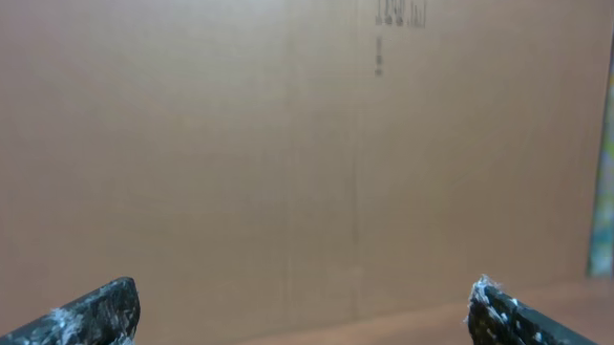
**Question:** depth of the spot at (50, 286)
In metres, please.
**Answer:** 0.556 metres

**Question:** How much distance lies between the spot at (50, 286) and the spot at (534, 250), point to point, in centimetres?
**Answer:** 103.5 centimetres

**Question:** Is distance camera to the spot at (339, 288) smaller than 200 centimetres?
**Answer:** Yep

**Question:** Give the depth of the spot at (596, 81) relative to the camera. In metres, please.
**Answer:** 0.840 metres

